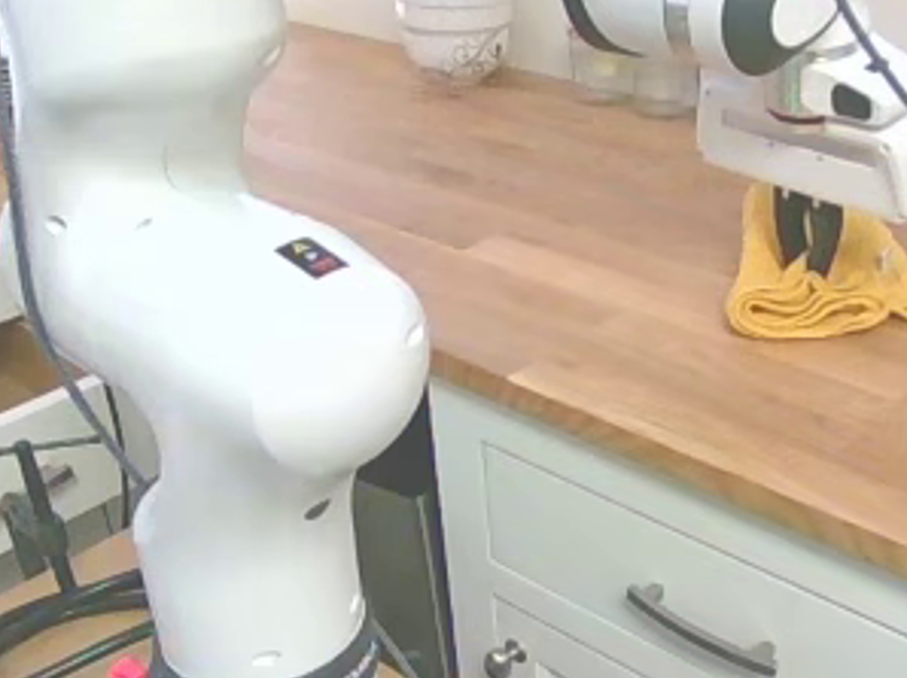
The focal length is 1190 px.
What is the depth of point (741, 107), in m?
0.91
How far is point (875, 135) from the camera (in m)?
0.82
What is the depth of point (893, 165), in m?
0.83
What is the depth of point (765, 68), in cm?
75.5
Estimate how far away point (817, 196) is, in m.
0.90
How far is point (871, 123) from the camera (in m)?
0.81
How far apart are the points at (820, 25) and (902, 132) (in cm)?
10.6
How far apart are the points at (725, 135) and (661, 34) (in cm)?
18.1
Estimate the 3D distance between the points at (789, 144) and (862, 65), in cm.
8.7
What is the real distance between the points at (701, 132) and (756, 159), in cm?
5.5
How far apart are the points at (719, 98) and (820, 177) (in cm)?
10.3
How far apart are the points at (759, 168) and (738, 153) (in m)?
0.02
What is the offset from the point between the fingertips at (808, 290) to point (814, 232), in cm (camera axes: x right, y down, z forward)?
-0.5, -3.9, -5.3
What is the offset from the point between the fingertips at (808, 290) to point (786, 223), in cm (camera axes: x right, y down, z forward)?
-2.4, -4.9, -3.7
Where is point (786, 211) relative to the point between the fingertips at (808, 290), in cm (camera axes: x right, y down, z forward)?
-2.5, -5.7, -4.4
